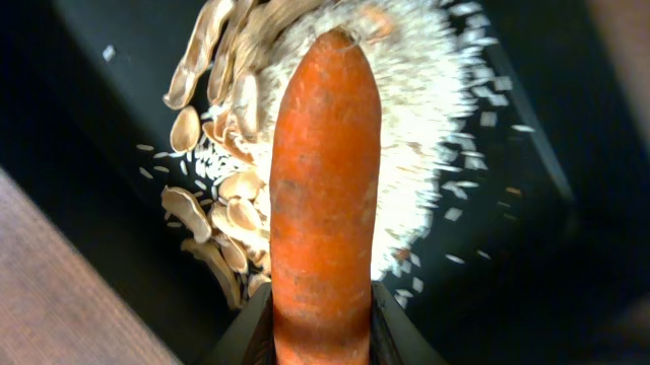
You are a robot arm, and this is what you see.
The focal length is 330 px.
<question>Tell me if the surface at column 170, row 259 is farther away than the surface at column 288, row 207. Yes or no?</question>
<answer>yes</answer>
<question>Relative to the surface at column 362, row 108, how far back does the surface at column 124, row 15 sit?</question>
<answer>2.5 inches</answer>
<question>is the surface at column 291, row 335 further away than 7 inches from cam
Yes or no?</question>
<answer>no</answer>
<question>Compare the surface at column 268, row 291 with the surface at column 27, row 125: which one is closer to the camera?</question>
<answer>the surface at column 268, row 291</answer>
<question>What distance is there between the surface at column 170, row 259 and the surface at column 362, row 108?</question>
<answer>4.7 inches</answer>
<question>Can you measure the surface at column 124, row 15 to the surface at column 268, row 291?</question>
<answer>4.9 inches</answer>
